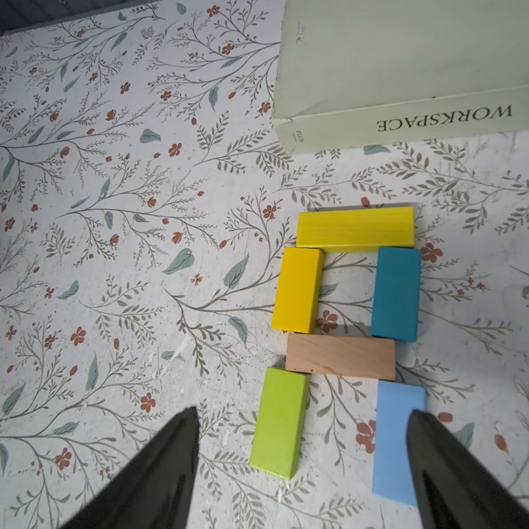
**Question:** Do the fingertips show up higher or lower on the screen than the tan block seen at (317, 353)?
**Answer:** In the photo, the fingertips appear lower than the tan block seen at (317, 353).

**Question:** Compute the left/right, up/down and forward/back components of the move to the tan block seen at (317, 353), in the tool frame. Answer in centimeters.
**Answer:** The hand-frame displacement from the fingertips to the tan block seen at (317, 353) is 0.7 cm to the right, 6.1 cm down and 9.7 cm forward.

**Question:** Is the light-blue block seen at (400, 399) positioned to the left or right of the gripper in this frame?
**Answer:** Easy: right.

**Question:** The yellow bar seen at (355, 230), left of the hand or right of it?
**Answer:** Right, as far as I can tell.

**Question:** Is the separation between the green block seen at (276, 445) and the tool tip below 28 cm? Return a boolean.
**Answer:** True

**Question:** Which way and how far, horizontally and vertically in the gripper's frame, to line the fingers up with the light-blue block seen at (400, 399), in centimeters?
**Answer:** It's 5.8 cm to the right and 6.9 cm down.

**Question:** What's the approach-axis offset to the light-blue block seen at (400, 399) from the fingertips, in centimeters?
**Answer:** It's 6.8 cm.

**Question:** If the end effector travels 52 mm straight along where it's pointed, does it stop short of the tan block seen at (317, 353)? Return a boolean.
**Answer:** True

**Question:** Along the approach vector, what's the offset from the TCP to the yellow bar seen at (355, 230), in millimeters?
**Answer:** Looks like 151 mm.

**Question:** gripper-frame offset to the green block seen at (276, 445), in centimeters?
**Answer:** The fingertips will meet the green block seen at (276, 445) after a gripper-frame move of 2.1 cm to the left, 10.4 cm down and 6.3 cm forward.

